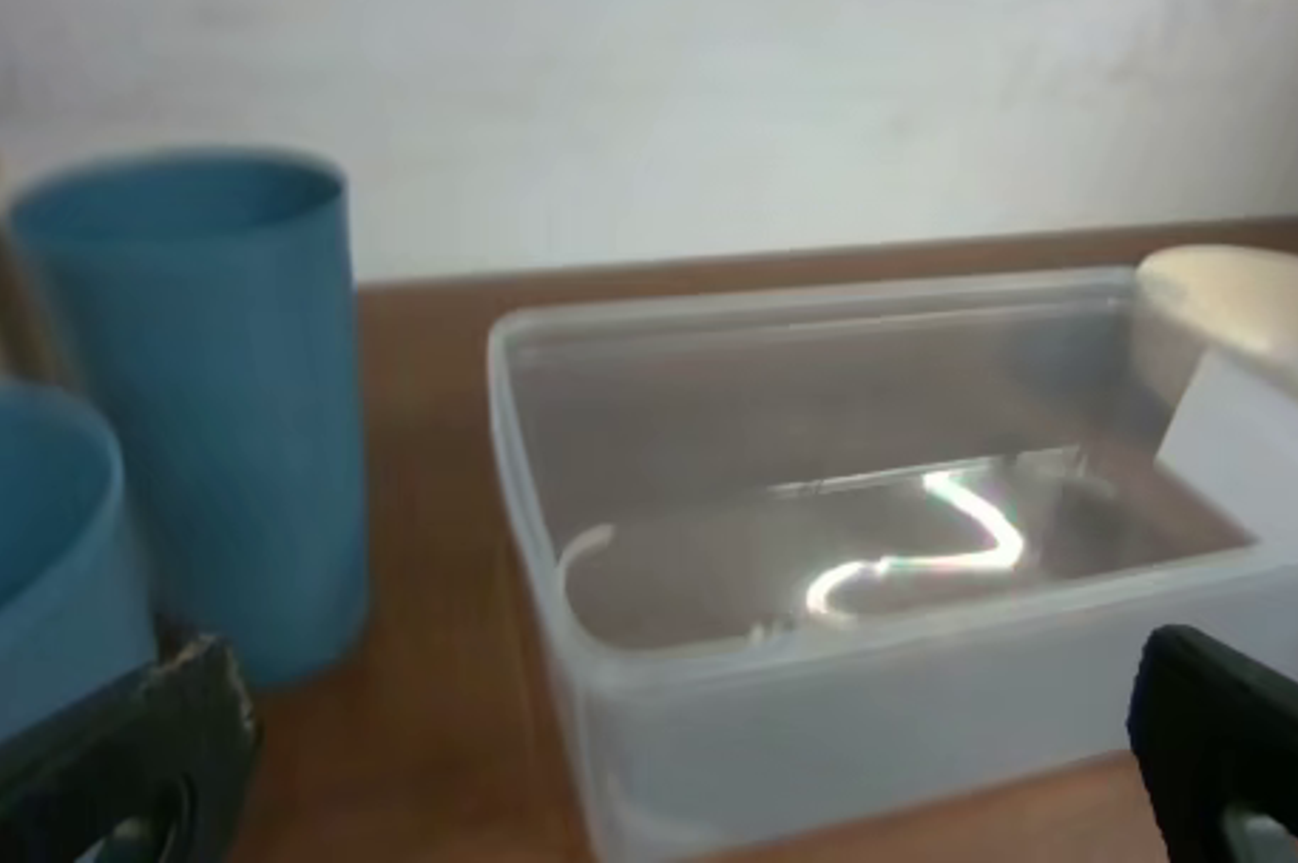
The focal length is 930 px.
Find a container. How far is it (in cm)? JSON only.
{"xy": [864, 537], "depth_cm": 41.0}
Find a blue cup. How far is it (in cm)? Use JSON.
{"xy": [183, 254], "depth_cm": 23.1}
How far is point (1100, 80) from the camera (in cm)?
73.2
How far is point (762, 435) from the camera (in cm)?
41.8
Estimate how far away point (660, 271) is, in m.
0.66
